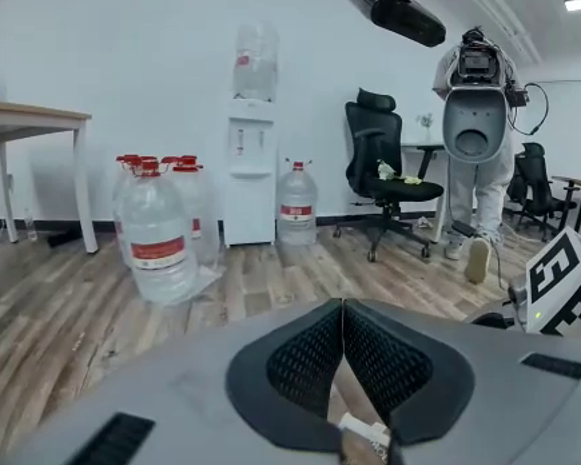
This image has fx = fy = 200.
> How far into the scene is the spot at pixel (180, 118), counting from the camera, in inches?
The spot at pixel (180, 118) has a depth from the camera of 42.5 inches.
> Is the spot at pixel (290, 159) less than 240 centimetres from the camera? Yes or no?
Yes.
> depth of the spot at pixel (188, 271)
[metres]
In camera coordinates, the spot at pixel (188, 271) has a depth of 0.790 metres.
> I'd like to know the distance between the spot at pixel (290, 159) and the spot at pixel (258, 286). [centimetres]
The Euclidean distance from the spot at pixel (290, 159) to the spot at pixel (258, 286) measures 85.7 centimetres.
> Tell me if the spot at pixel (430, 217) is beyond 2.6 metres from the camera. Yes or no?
No.
